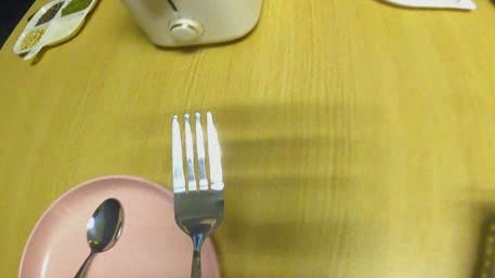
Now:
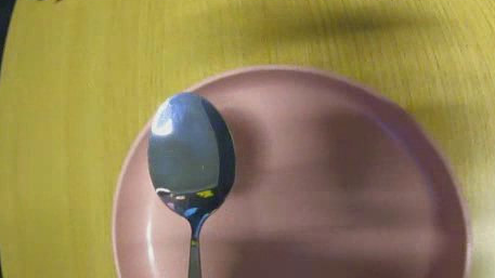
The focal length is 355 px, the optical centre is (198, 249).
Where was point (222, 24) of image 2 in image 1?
[126, 125]
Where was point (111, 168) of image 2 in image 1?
[30, 213]
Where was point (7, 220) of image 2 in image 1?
out of view
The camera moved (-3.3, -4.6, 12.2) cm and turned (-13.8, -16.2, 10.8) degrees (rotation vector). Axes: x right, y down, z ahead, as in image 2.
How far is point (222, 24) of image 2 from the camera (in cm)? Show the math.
In image 1: (126, 125)
Lens distortion: too large to triangulate
Depth ≈ 20.1 cm
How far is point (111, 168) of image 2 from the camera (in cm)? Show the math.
In image 1: (30, 213)
Lens distortion: too large to triangulate
Depth ≈ 29.1 cm
